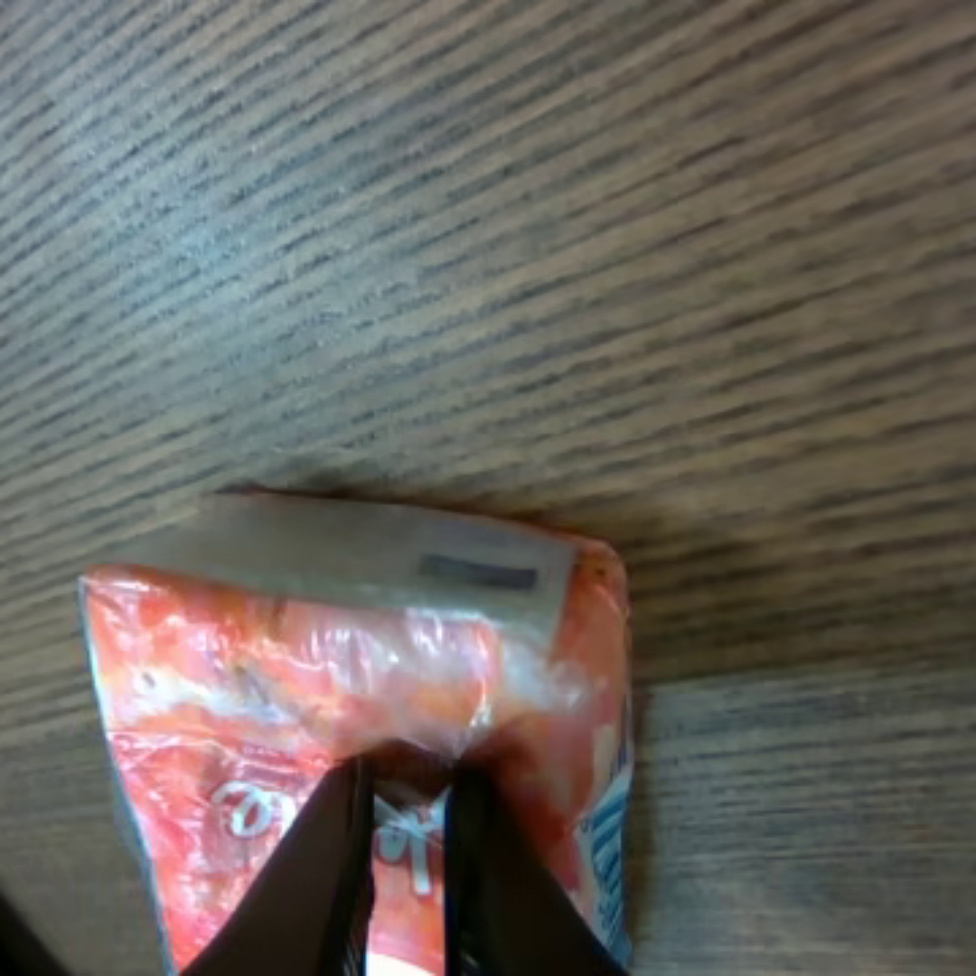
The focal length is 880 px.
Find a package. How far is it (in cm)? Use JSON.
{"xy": [323, 633], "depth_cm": 8.2}
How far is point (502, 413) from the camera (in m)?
0.093
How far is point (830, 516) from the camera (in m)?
0.084
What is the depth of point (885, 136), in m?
0.071
